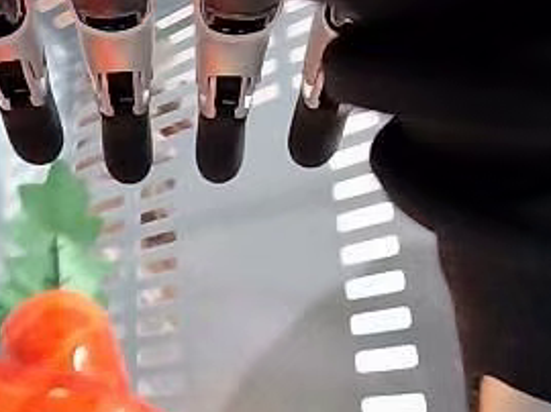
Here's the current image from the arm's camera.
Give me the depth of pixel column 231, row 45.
0.155m.

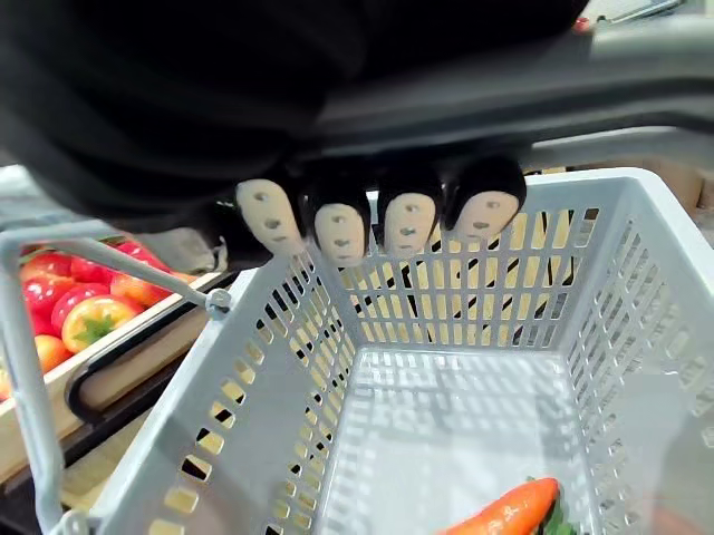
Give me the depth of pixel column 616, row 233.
0.227m.

